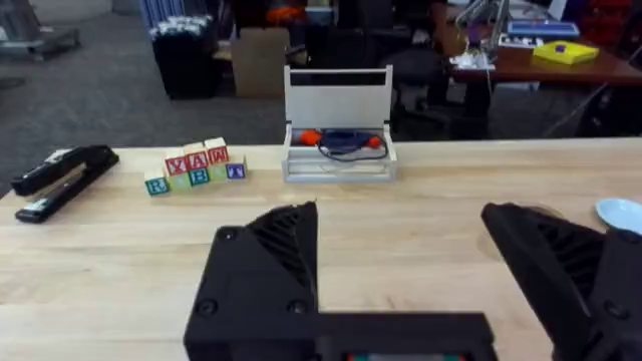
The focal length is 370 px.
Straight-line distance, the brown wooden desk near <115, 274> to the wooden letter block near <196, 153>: 8.2 inches.
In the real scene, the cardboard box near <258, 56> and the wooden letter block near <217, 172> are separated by 106.4 inches, point to point.
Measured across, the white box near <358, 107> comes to 7.2 inches.
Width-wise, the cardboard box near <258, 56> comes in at 17.5 inches.
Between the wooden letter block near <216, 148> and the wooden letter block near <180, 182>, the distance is 3.1 inches.
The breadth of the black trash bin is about 18.5 inches.
